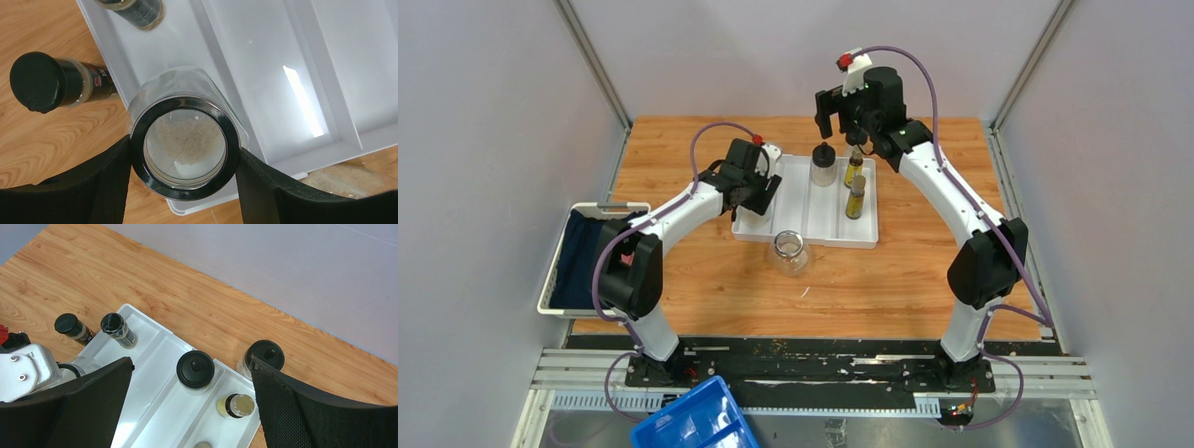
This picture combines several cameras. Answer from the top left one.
**Question:** Operator question: is the small dark shaker at x=51, y=82 to the gripper's left in this view? True or false?
**Answer:** true

**Question:** Forward distance along the gripper's pointing direction, fingertips to the white tray at x=274, y=74 in mm? Just the number.
**Answer:** 95

**Question:** Is the arm lined up on the white tray at x=274, y=74, give or take 50 mm? True or false?
**Answer:** false

**Question:** what's the forward distance to the small dark shaker at x=51, y=82 from the fingertips along the approach axis
Use mm. Just the number.
**Answer:** 27

